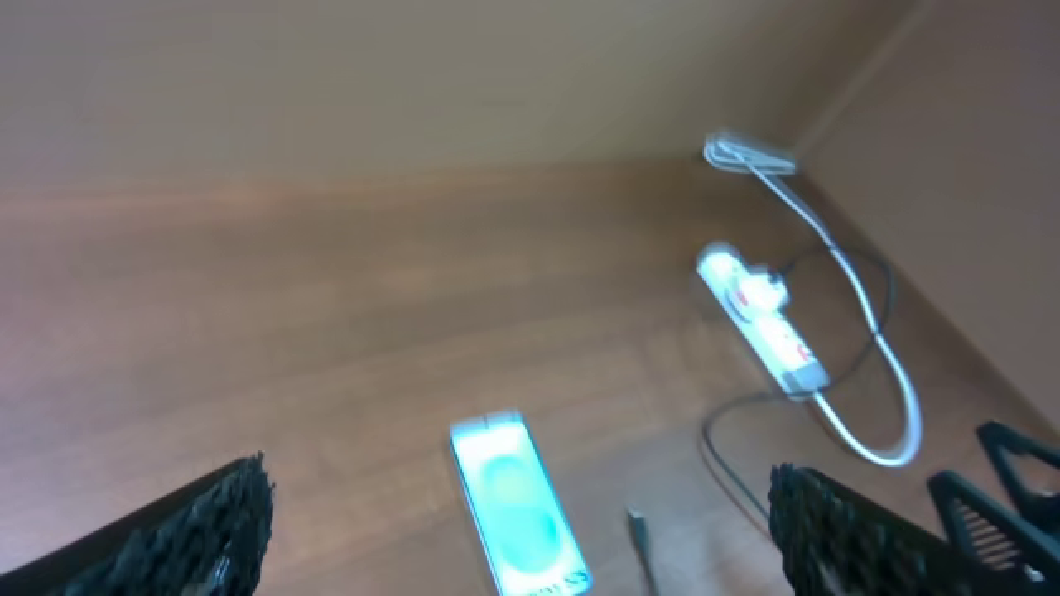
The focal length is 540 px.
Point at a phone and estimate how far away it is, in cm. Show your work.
Pixel: (535, 560)
Endpoints: (475, 523), (555, 495)
Span in the image = sqrt((555 - 475)**2 + (523 - 495)**2) = 85 px
Actual span ~ 7.0 cm
Distance from the camera = focal length * actual span / span in the image = 540 * 7.0 / 85 = 44.5 cm
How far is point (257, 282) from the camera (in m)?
0.479
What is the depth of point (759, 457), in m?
0.543
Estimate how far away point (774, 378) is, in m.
0.619
